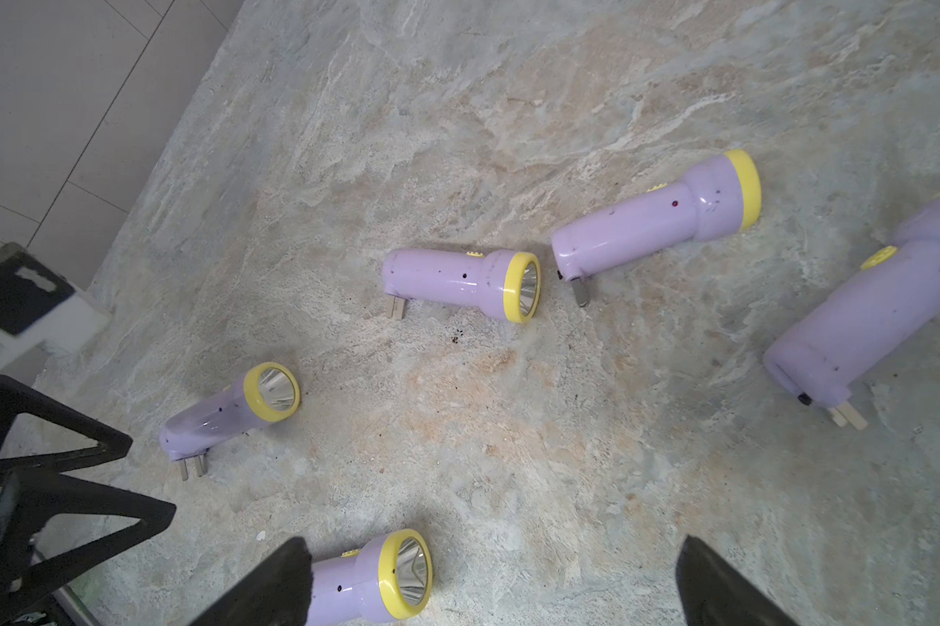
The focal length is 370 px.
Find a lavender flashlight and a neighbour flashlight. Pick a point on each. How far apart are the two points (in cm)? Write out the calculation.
Lavender flashlight: at (257, 401), depth ≈ 30.4 cm
Neighbour flashlight: at (495, 281), depth ≈ 25.1 cm
Difference across the image ≈ 20.9 cm
Depth difference = 30.4 − 25.1 = 5.3 cm
Distance = √(difference across the image² + depth difference²) = √(20.9² + 5.3²) = 21.6 cm
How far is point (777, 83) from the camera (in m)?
0.273
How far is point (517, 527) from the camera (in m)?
0.247
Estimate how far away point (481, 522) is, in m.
0.256
